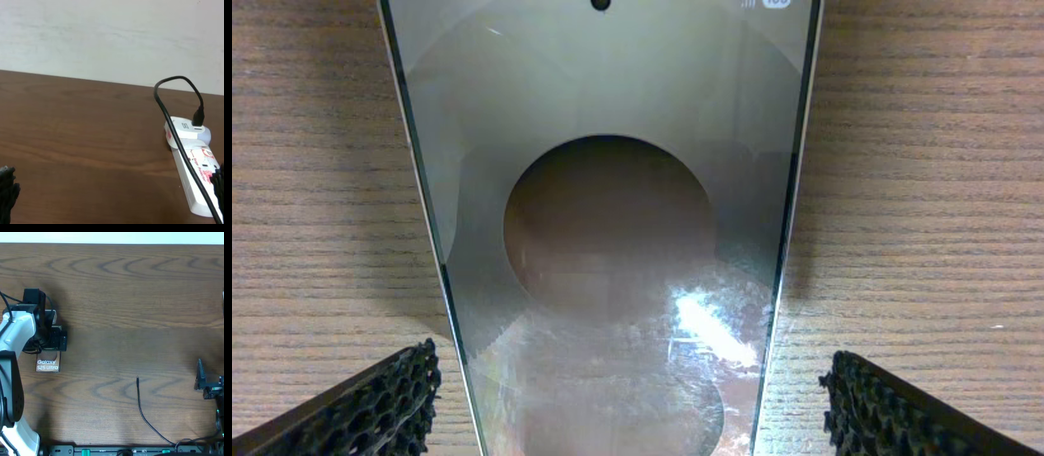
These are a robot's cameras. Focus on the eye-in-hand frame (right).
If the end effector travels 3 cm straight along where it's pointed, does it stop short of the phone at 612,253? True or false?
false
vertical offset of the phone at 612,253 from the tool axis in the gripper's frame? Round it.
2 cm up
